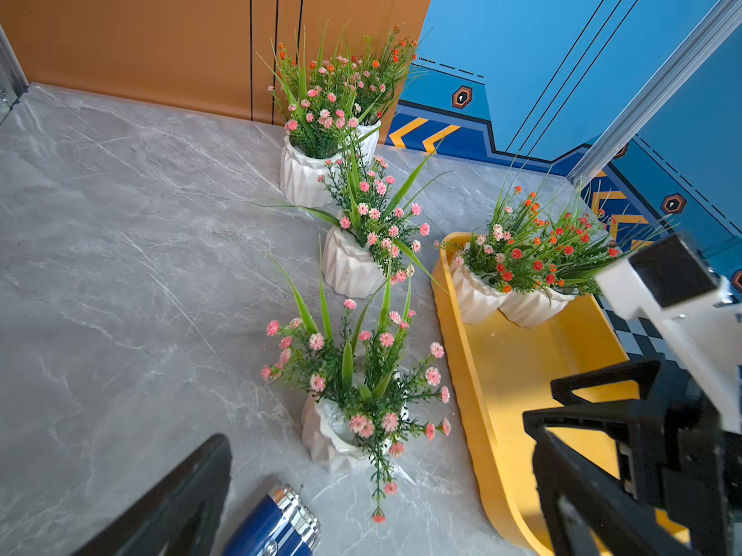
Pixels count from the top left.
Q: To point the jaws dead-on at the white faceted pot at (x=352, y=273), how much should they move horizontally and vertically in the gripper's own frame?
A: 3.9 centimetres to the left and 8.4 centimetres down.
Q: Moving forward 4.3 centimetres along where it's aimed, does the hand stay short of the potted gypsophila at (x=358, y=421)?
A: Yes.
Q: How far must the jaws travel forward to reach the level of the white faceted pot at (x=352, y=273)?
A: 27.7 centimetres.
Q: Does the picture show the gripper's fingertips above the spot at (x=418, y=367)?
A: No.
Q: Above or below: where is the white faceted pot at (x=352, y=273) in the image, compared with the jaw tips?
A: Above.
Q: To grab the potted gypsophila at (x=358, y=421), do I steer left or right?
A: Left.
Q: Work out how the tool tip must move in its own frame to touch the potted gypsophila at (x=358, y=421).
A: 1.8 centimetres to the left, 9.4 centimetres down and 8.5 centimetres forward.
